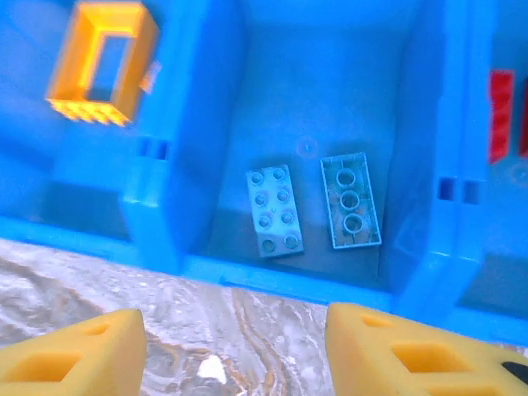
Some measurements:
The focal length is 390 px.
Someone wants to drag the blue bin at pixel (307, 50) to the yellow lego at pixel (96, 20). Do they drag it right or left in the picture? left
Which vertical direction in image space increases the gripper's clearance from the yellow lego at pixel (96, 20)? down
